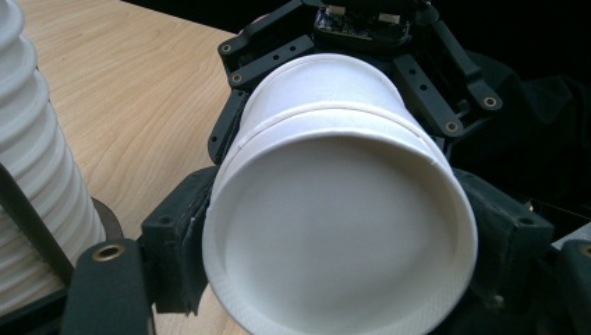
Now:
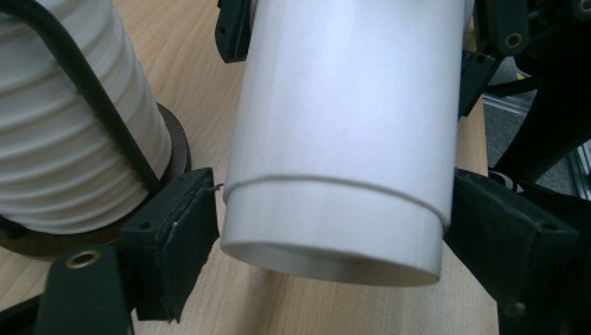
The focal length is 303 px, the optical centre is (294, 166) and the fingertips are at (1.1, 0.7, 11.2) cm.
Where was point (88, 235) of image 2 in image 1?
out of view
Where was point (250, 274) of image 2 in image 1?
out of view
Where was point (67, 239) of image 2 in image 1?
out of view
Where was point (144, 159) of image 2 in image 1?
[60, 250]
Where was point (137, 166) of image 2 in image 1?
[50, 259]
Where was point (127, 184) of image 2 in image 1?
[35, 280]
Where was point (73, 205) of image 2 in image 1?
out of view
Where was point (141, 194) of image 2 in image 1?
[53, 287]
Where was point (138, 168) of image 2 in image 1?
[52, 261]
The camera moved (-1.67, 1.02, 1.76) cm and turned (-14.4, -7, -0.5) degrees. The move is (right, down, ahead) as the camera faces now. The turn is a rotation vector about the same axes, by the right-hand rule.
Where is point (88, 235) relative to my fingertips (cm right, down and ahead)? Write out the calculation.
Same point in image 1: out of view, so can't triangulate
Depth by eye: about 14.5 cm
Right of the camera = (x - centre x) * depth / focal length = (88 - 294) * 14.5 / 303 = -9.9 cm
Down from the camera = (y - centre y) * depth / focal length = (235 - 166) * 14.5 / 303 = 3.3 cm
Offset = (right, down, depth) - fingertips = (-9.9, 3.3, 14.5) - (1.1, 0.7, 11.2) = (-11.0, 2.6, 3.3) cm
Between the fingers? no
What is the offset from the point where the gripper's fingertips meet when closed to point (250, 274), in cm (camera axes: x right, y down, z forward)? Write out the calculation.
Same point in image 1: out of view, so can't triangulate
Depth by eye: about 15.5 cm
Right of the camera = (x - centre x) * depth / focal length = (250 - 294) * 15.5 / 303 = -2.3 cm
Down from the camera = (y - centre y) * depth / focal length = (274 - 166) * 15.5 / 303 = 5.5 cm
Offset = (right, down, depth) - fingertips = (-2.3, 5.5, 15.5) - (1.1, 0.7, 11.2) = (-3.4, 4.8, 4.3) cm
Between the fingers? no
